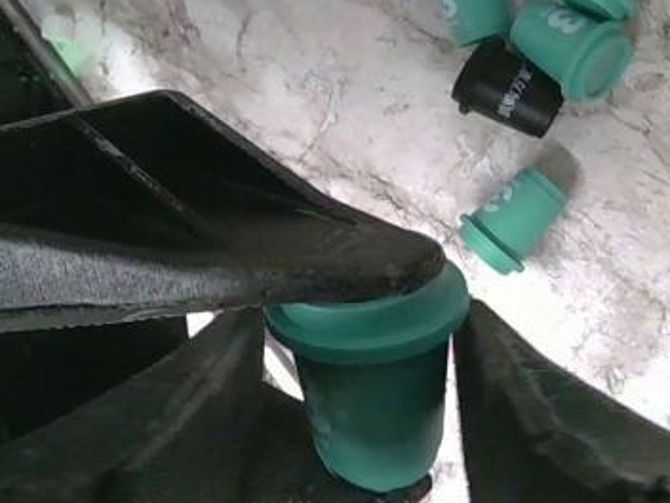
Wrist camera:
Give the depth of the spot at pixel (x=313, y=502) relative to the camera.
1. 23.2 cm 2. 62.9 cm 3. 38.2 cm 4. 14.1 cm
4
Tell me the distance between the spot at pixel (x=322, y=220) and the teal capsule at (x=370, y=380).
3.0 cm.
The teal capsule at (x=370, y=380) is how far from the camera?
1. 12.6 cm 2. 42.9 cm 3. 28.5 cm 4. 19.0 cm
1
